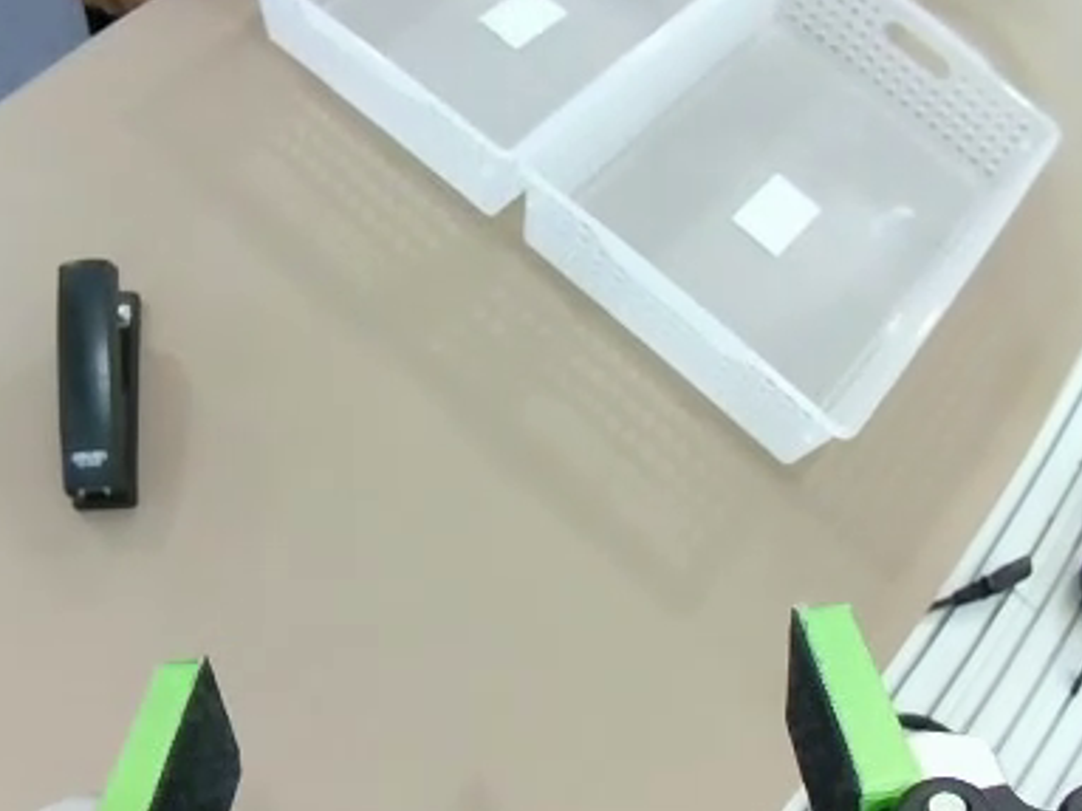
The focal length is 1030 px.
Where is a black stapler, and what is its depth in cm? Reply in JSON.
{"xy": [100, 317], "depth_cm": 47.7}
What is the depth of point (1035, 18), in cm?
69.5
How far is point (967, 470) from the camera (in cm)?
52.9
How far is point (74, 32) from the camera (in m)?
1.783
